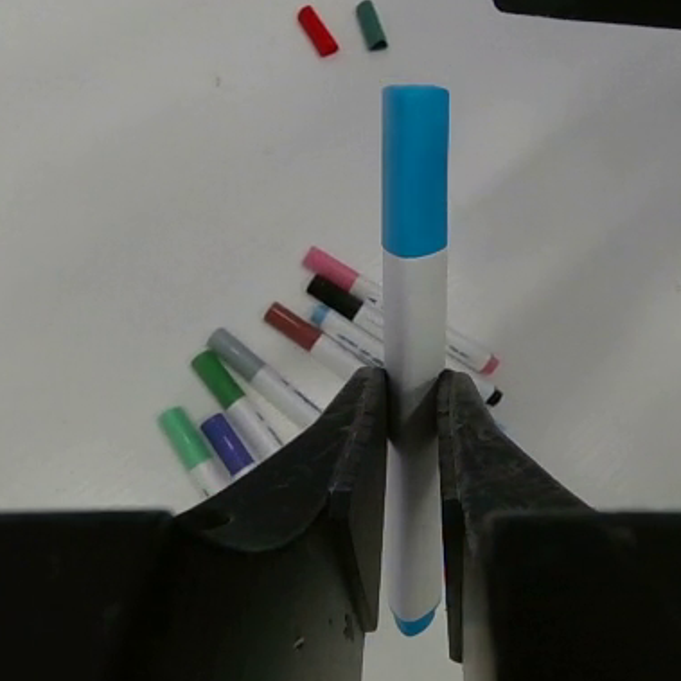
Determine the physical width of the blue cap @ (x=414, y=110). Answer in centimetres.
~1 centimetre

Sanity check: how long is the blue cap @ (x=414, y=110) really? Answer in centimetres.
~3 centimetres

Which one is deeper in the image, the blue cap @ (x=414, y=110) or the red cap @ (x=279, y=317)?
the red cap

